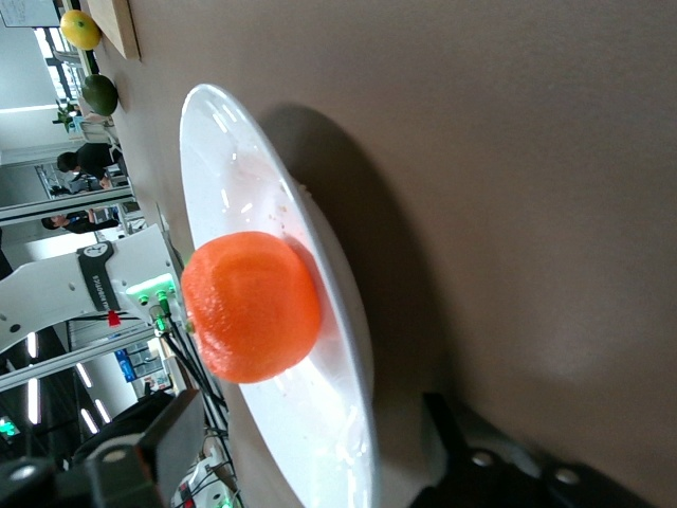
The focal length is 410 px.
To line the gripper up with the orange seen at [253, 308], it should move 3cm to the left and 4cm up.
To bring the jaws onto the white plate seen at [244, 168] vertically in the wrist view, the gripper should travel 10cm up.
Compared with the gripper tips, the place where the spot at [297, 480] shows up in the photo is lower.
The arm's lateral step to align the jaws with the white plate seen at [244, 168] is 4cm to the left.
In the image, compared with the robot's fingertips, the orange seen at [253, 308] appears higher.
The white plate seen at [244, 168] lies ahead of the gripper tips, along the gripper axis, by 6cm.
